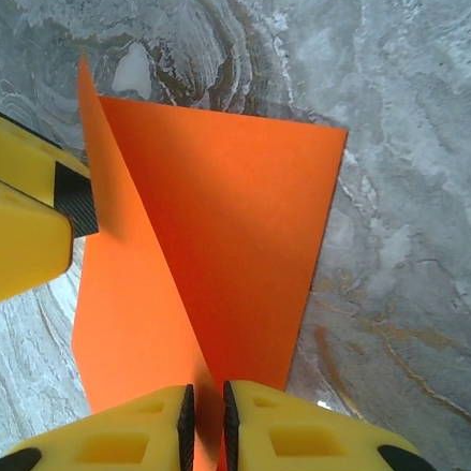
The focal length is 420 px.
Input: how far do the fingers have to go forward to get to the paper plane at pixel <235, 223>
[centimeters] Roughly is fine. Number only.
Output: 4
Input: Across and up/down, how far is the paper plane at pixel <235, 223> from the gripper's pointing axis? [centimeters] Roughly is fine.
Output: right: 1, up: 3
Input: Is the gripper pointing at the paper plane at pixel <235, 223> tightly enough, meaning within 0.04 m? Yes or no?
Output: Yes
